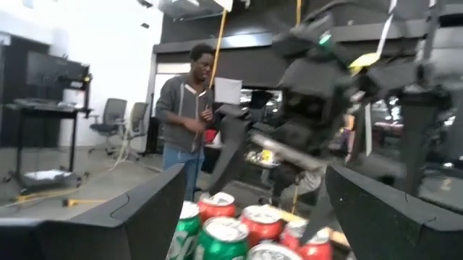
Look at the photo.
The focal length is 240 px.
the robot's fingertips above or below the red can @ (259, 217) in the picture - above
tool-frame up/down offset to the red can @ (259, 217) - 17.0 centimeters down
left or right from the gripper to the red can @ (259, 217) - right
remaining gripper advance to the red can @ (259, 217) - 17.1 centimeters
